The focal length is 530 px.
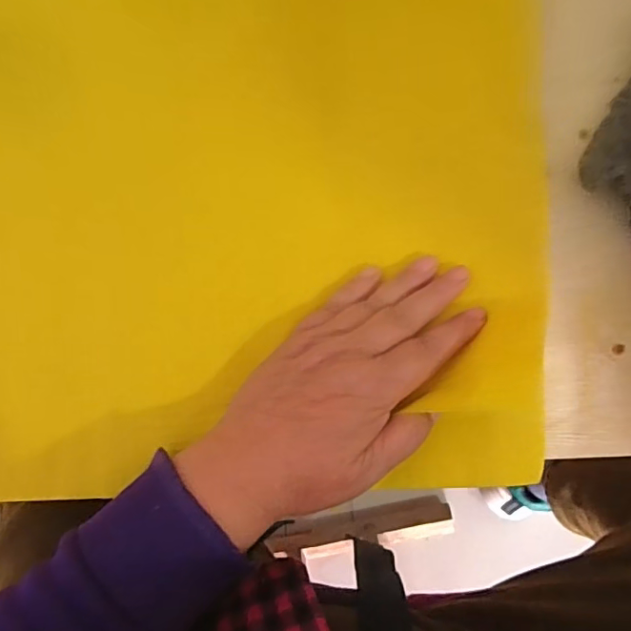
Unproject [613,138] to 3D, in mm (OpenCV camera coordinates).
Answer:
(165, -95, 298)

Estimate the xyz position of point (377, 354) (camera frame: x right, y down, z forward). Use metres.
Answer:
(0.031, 0.020, 0.259)

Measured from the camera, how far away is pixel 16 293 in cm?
31.1

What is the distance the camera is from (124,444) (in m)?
0.296

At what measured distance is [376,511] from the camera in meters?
0.696

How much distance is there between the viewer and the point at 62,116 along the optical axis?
32.7 centimetres

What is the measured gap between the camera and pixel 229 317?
0.297m

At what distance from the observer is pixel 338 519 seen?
69.8cm

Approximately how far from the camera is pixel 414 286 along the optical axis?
0.925 ft

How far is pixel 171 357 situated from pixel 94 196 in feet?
0.339

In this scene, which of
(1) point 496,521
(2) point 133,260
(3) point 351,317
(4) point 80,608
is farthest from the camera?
(1) point 496,521

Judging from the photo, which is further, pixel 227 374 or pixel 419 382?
pixel 227 374

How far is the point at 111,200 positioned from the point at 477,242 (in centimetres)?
20.8

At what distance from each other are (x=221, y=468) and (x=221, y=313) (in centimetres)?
9.0

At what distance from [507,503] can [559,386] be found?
38.6 centimetres

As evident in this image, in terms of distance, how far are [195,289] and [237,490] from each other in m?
0.118

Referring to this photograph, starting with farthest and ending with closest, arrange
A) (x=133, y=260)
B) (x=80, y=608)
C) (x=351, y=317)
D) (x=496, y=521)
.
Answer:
1. (x=496, y=521)
2. (x=133, y=260)
3. (x=351, y=317)
4. (x=80, y=608)

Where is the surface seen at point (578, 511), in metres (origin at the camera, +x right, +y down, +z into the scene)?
(0.256, 0.193, 0.491)

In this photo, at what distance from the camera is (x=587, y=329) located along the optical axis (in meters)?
0.292

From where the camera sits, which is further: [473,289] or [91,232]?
[91,232]

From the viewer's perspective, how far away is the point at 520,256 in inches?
11.14

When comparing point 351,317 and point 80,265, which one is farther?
point 80,265

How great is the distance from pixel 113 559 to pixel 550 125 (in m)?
0.330
